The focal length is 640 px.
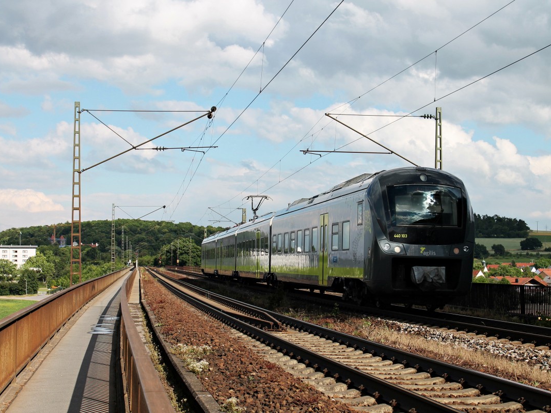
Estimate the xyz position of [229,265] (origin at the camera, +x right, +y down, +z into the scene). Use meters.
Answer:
(-3.13, 3.95, 43.18)

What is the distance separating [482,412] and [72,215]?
826 inches

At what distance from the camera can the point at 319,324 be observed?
15822 mm

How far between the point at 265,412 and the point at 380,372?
288 centimetres

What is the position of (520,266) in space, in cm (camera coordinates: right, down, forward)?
(2790, 686, 7318)

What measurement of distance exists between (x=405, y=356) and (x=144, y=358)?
18.7 feet

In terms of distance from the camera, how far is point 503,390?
7662 mm

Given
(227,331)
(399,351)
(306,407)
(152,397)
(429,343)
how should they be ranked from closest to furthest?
(152,397) → (306,407) → (399,351) → (429,343) → (227,331)

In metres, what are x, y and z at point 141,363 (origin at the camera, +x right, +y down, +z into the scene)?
(-1.04, 1.22, 4.99)

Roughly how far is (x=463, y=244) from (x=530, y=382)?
7.66 metres

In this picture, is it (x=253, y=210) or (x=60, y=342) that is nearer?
(x=60, y=342)

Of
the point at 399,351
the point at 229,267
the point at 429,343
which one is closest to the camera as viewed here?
the point at 399,351

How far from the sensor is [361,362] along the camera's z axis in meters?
10.3

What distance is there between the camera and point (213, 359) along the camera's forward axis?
10756 mm

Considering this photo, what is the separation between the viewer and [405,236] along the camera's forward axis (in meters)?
15.5

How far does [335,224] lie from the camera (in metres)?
19.4

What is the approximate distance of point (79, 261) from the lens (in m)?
26.7

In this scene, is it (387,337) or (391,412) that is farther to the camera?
(387,337)

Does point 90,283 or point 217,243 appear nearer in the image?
point 90,283

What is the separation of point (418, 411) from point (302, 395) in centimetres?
138

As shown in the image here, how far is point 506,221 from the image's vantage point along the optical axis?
1959 inches

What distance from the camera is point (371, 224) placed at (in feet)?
52.3

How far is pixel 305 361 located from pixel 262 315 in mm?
7831
